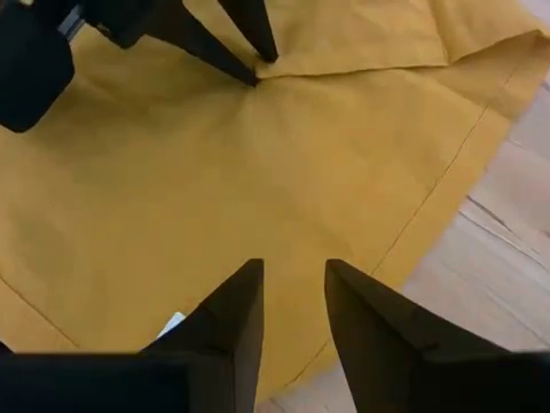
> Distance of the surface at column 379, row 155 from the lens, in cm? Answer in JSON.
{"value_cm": 19.5}
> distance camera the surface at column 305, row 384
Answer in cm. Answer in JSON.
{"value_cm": 16.1}
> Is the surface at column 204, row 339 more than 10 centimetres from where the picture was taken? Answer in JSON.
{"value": false}
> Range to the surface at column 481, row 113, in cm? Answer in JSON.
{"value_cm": 20.3}
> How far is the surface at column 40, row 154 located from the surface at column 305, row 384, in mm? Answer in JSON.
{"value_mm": 174}
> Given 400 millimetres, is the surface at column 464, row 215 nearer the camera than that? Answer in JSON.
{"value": true}
